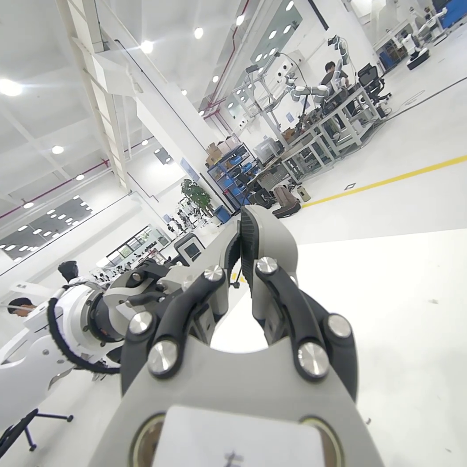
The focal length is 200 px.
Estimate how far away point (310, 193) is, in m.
3.37
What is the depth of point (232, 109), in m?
7.20
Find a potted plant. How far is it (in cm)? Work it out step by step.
Location: (192, 190)
Endpoints: (182, 182), (212, 208)
Size in pixels = sqrt((212 - 182)^2 + (208 - 182)^2) = 40 px
Actual size ≈ 114.1 cm
Distance = focal length * actual size / size in pixels = 200 * 114.1 / 40 = 570.5 cm
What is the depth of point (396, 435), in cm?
21.4
